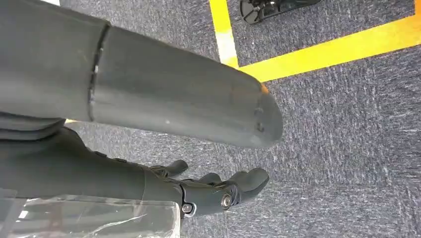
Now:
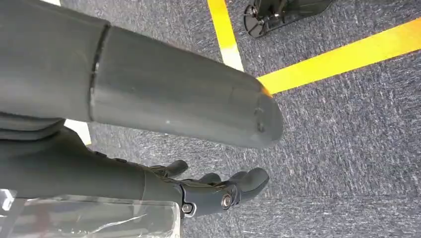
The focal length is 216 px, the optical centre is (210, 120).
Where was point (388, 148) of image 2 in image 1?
[365, 141]
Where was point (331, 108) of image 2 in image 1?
[317, 99]
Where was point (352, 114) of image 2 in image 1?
[336, 107]
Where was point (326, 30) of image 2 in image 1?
[320, 22]
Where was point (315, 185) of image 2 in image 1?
[296, 172]
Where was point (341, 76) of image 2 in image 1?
[329, 68]
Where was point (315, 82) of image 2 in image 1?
[304, 73]
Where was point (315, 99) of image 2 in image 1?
[302, 90]
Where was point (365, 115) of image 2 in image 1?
[348, 108]
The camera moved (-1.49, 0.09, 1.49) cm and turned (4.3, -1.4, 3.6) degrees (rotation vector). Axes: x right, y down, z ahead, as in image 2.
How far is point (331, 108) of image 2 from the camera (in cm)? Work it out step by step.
Same point in image 1: (317, 99)
Lens distortion: small
Without the rotation = (317, 99) rotated by (-4.3, 1.4, -3.6) degrees = (322, 108)
Parallax in x = 322 - 331 = -9 px, too small to triangulate
Estimated depth ≈ 51.2 cm
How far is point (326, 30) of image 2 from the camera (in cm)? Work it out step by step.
Same point in image 1: (320, 22)
Lens distortion: small
Without the rotation = (320, 22) rotated by (-4.3, 1.4, -3.6) degrees = (317, 33)
Parallax in x = 317 - 326 = -9 px, too small to triangulate
Estimated depth ≈ 49.5 cm
